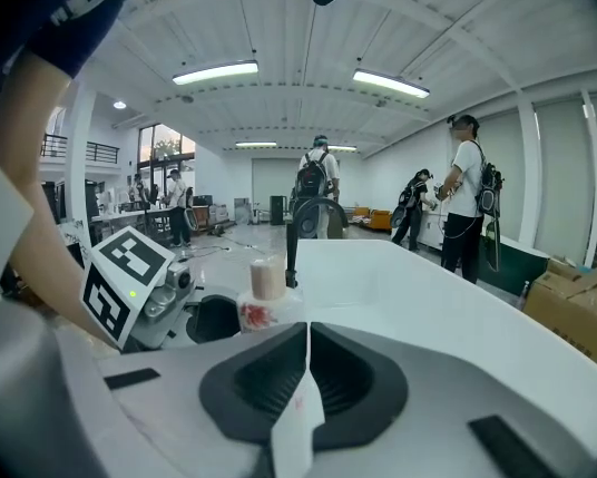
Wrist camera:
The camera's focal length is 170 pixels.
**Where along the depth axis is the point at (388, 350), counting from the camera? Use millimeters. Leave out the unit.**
68

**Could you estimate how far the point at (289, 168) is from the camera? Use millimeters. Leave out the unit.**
5069

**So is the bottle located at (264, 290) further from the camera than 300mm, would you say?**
no

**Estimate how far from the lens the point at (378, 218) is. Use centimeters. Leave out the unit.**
429.4

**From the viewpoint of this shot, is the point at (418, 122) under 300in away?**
yes

